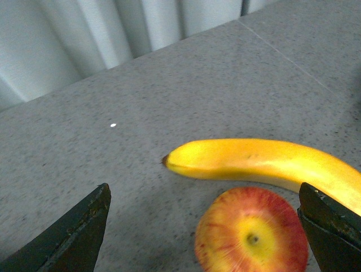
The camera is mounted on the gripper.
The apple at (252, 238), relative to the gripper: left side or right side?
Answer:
right
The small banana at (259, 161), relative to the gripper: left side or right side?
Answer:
right
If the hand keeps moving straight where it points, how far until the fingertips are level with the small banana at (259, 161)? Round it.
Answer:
~8 centimetres
